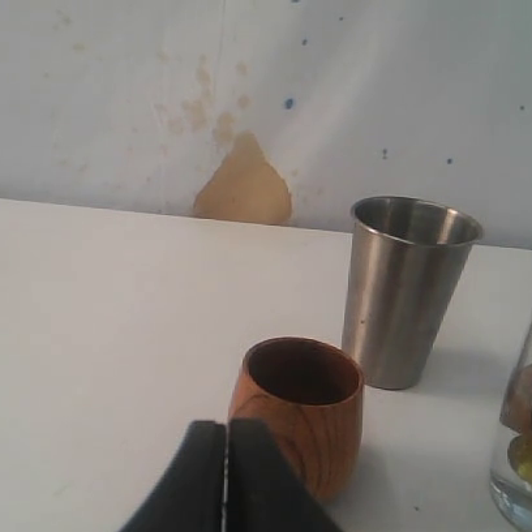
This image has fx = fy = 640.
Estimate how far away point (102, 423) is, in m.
0.415
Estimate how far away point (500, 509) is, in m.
0.378
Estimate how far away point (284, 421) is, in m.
0.320
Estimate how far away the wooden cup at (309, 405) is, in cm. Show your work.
True size ≈ 8.0 cm
Endpoints: (249, 349), (358, 451)
Size in pixels = √((358 - 249)² + (451 - 349)²) = 149 px
Depth = focal length · true size / size in pixels = 640 · 8.0 / 149 = 34.4 cm
